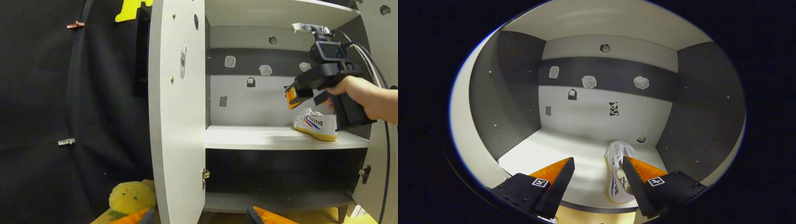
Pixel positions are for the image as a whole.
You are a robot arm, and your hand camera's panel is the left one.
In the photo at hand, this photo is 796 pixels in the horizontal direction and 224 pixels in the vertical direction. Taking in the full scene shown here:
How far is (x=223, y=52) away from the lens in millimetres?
699

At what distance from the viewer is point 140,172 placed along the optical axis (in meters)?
0.885

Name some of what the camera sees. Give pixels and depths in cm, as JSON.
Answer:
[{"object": "yellow plush toy", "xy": [132, 197], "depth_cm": 55.2}, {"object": "white shoe cabinet", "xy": [272, 138], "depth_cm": 48.1}]

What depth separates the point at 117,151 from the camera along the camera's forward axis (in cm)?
89.1

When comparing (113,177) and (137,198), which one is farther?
(113,177)

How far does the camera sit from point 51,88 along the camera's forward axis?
2.341ft

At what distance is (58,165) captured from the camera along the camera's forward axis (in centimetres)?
72.1

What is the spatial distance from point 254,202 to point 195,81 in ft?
1.313

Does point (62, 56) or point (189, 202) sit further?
point (62, 56)

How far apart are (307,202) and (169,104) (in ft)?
1.616

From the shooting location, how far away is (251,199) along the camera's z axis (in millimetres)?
470

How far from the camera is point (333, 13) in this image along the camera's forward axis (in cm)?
40.8

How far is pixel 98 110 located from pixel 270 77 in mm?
829

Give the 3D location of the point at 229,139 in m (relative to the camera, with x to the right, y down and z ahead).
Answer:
(0.079, 0.082, 0.486)

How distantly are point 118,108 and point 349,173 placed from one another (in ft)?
3.295

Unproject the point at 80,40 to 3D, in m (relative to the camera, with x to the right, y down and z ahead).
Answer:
(-0.660, -0.460, 0.840)

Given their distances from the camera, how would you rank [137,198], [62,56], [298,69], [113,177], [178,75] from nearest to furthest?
1. [178,75]
2. [137,198]
3. [298,69]
4. [62,56]
5. [113,177]

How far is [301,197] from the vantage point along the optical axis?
0.447m
